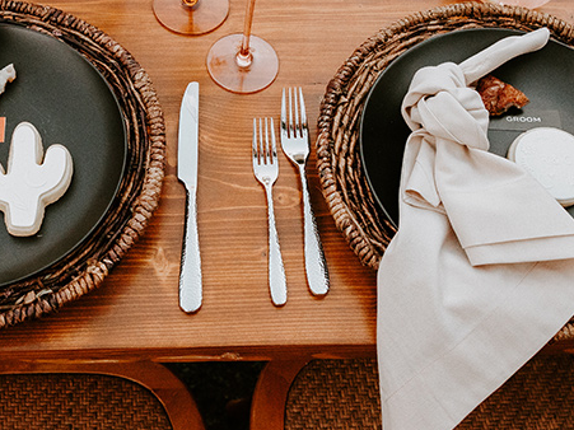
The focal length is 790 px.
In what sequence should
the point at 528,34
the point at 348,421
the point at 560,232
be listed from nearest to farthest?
the point at 560,232, the point at 528,34, the point at 348,421

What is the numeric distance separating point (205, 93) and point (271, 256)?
0.21 m

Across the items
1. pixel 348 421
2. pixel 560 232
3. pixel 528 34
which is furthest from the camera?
pixel 348 421

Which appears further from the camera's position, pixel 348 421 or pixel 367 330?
pixel 348 421

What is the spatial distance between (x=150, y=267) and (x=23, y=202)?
144 mm

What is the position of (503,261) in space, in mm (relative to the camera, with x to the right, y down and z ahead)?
(191, 40, 741)

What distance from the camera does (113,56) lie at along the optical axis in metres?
0.85

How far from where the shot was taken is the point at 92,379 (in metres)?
1.04

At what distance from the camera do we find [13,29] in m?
0.84

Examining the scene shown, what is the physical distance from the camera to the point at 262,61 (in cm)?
92

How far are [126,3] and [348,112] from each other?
1.02ft

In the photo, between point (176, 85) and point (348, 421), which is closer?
point (176, 85)

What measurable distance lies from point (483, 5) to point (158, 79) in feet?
1.26

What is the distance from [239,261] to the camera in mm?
817

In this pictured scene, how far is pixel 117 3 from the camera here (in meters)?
0.93

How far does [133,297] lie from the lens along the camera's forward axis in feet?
2.57

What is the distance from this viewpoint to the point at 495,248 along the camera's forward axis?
75 centimetres

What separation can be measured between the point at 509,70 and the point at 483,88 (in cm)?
5

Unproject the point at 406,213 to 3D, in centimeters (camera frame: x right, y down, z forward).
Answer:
(11, 0, 78)

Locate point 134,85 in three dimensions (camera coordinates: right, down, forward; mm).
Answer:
(-165, -140, 837)

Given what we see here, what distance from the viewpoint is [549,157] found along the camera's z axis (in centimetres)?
84

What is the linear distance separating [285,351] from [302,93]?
29 cm
